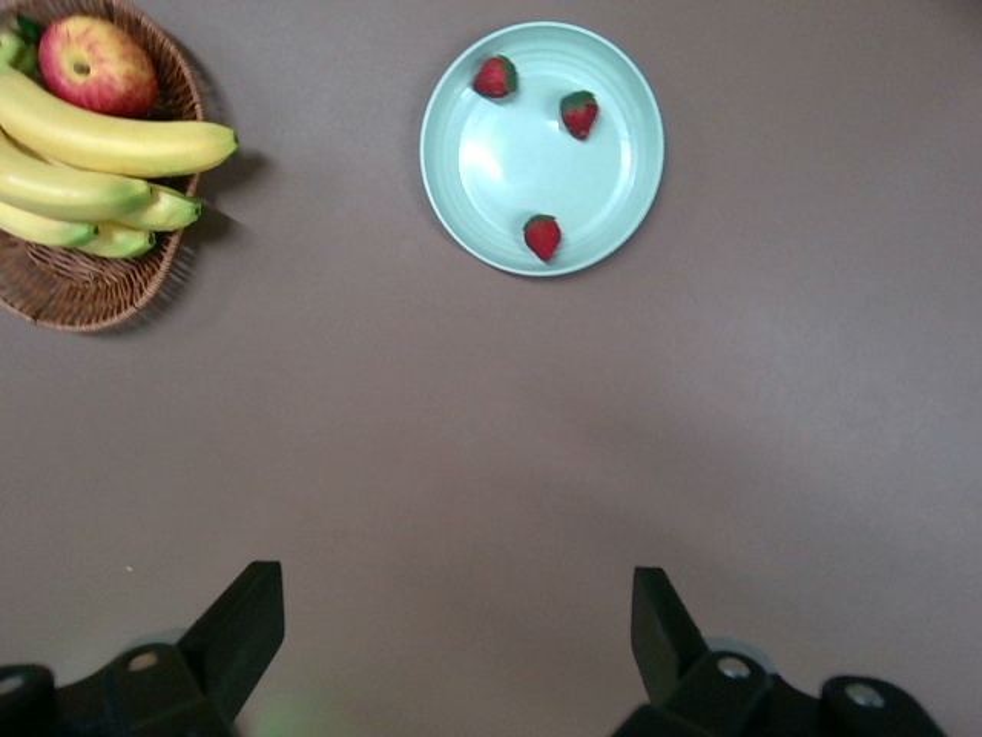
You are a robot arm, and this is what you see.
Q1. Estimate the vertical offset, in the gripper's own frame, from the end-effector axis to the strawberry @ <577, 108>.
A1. up: 24.6 centimeters

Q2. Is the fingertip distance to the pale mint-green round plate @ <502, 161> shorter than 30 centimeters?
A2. no

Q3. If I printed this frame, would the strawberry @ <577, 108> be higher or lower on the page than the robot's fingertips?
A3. higher

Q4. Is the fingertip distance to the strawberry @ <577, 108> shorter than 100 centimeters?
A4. yes

